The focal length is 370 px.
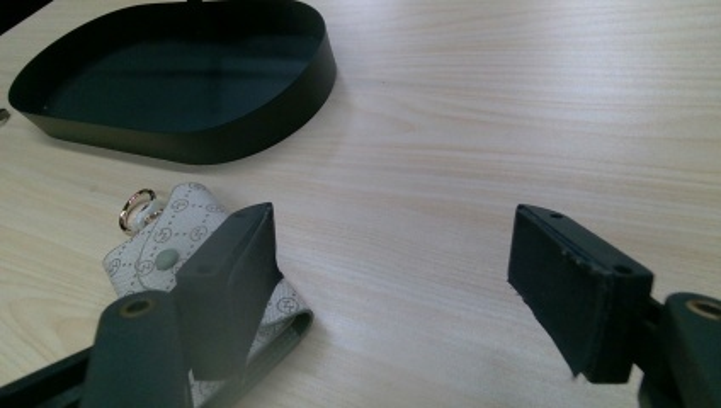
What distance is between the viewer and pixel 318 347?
15.5 cm

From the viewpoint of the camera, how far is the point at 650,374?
64 millimetres

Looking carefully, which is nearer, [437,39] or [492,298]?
[492,298]

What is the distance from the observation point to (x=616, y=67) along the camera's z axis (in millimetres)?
214

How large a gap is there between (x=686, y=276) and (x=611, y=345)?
10.8cm

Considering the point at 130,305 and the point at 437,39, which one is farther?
the point at 437,39

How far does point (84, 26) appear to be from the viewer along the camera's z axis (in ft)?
1.16

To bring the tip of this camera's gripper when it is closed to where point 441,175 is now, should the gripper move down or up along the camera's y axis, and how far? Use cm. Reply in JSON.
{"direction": "up", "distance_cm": 2.4}

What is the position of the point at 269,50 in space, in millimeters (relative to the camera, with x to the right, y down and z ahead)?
(-73, -127, 302)

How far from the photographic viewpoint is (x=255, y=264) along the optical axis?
0.09 metres

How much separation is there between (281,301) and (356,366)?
4.0cm

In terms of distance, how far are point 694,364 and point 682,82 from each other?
0.695 ft

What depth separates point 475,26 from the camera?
0.27 meters

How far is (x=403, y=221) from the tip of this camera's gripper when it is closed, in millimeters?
72

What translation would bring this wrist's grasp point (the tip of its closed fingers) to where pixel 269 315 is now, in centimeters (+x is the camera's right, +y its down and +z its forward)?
(-4.3, 3.3, 2.7)

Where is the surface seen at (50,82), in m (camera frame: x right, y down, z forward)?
(-0.293, -0.116, 0.347)

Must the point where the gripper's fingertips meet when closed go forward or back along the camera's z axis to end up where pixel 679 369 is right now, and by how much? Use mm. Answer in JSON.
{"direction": "back", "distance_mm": 57}

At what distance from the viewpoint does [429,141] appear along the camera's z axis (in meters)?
0.21

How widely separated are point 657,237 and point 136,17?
0.45 metres

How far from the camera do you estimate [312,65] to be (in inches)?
9.08

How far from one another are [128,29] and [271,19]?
0.17 m

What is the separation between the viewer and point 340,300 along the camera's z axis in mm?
166

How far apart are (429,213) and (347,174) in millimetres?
54

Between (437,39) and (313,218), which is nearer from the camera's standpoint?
(313,218)

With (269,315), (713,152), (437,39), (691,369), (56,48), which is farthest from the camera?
(56,48)

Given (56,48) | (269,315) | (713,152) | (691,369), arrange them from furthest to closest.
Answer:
(56,48) → (713,152) → (269,315) → (691,369)

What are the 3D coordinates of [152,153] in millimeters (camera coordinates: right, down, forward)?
(-142, -35, 252)
